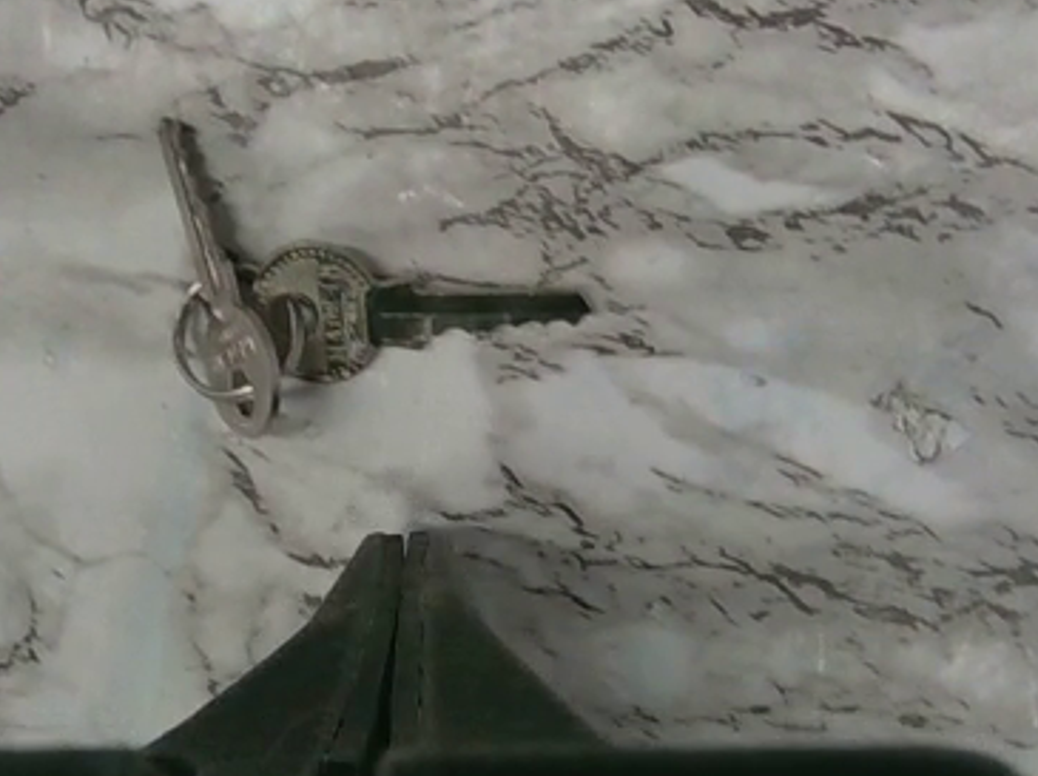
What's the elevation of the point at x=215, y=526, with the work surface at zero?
about 0.000 m
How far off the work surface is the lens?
about 0.146 m
